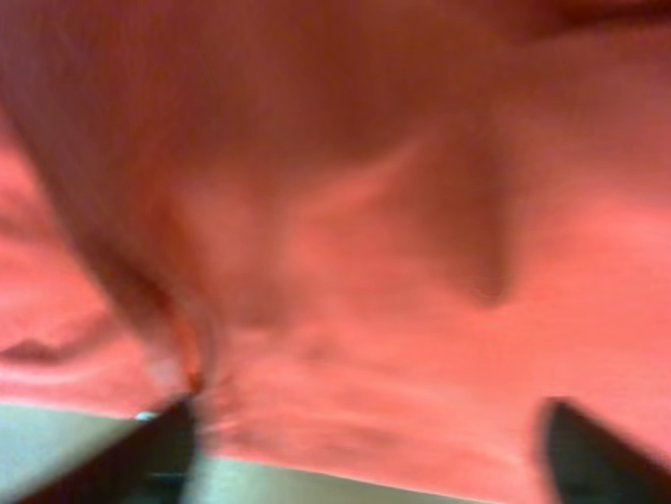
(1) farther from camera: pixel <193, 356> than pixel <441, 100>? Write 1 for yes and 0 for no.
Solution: 1
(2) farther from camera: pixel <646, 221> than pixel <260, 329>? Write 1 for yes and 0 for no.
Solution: 0
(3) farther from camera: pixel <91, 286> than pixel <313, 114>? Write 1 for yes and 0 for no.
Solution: 1
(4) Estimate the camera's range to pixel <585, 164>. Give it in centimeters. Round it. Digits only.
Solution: 11
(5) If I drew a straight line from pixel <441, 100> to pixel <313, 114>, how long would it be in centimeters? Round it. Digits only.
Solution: 3
